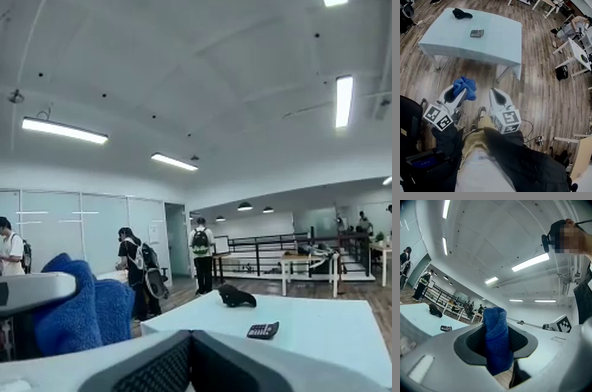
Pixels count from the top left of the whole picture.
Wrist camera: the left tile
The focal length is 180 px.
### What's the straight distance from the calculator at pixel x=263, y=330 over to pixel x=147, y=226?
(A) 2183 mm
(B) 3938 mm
(B) 3938 mm

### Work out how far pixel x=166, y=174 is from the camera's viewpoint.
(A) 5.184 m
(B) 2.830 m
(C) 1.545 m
(A) 5.184 m

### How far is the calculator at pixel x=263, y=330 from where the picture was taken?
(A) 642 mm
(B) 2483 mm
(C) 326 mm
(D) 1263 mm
(A) 642 mm

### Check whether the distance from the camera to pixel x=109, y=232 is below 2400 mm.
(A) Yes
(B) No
(B) No

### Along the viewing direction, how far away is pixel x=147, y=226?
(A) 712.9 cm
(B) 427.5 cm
(B) 427.5 cm

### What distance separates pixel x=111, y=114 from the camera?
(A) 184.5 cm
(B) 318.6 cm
(B) 318.6 cm

